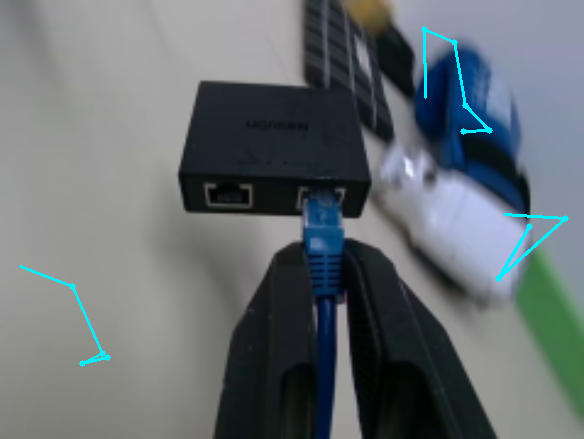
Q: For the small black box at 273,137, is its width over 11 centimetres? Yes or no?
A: no
